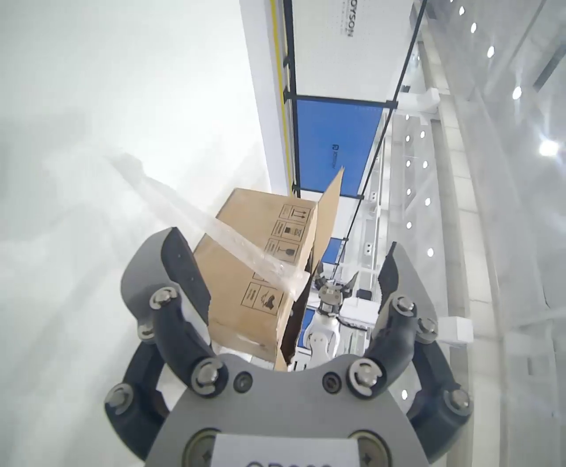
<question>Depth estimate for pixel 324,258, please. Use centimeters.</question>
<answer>It's roughly 562.3 centimeters from the lens.</answer>
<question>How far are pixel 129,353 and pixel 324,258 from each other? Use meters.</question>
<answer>Estimated: 5.531 meters.</answer>
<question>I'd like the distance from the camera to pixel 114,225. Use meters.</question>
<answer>Roughly 0.191 meters.</answer>
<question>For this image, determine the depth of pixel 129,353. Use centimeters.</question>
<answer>It's about 23.2 centimeters away.</answer>
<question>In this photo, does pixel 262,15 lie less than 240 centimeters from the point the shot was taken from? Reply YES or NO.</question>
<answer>YES.</answer>
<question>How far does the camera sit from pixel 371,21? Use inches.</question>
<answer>I'd say 61.4 inches.</answer>
